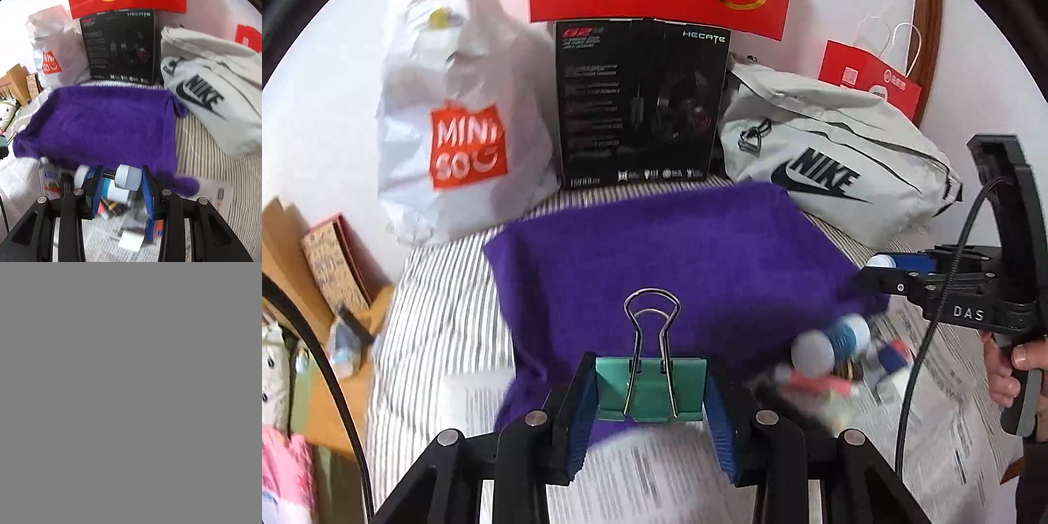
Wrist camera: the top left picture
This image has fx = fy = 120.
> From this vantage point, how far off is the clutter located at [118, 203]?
approximately 15.5 cm
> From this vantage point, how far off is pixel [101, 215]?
approximately 14.4 cm
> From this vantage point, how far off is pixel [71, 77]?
approximately 35.5 cm
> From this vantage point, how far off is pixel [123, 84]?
approximately 37.1 cm
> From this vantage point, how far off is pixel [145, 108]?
approximately 28.2 cm
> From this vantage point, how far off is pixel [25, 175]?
approximately 18.4 cm
